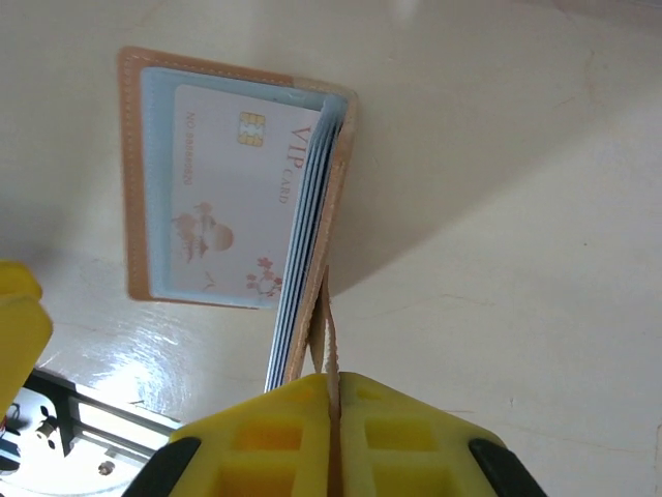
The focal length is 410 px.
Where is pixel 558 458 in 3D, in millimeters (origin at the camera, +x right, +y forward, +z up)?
(109, 192, -100)

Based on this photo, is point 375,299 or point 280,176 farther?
point 375,299

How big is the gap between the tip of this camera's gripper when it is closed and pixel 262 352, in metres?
0.12

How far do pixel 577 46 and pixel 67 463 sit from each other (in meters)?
0.40

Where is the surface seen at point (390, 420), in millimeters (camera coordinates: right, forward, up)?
(11, 70, -30)

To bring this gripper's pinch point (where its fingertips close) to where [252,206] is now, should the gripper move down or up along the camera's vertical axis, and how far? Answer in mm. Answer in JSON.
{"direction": "up", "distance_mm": 49}

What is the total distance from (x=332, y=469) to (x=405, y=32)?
0.428 feet

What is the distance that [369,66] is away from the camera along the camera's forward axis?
14.2 cm

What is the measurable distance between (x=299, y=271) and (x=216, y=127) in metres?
0.06

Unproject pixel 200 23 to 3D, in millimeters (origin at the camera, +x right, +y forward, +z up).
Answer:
(-48, 150, 84)

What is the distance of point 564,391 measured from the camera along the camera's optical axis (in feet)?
0.58

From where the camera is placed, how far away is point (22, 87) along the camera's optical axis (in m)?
0.18

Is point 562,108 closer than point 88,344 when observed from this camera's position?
Yes

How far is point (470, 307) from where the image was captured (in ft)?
0.56

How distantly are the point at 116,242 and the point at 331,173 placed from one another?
5.82 inches

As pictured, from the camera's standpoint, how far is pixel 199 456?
5.9 cm

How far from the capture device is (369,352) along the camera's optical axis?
0.19 m

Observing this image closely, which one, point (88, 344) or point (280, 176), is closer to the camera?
point (280, 176)

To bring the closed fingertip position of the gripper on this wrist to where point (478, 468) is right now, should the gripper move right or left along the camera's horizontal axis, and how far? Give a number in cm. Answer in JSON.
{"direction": "right", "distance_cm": 1.9}

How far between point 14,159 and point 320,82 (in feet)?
0.53

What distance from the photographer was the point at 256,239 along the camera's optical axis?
161mm

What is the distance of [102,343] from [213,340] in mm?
78

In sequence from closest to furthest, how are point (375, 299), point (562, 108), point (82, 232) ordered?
point (562, 108)
point (375, 299)
point (82, 232)

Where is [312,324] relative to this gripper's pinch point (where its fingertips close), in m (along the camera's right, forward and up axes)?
(-0.007, 0.039, 0.009)

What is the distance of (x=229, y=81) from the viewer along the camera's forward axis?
13.5cm

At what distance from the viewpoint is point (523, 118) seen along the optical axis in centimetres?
13.6

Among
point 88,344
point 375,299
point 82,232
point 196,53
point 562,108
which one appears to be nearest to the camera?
point 562,108
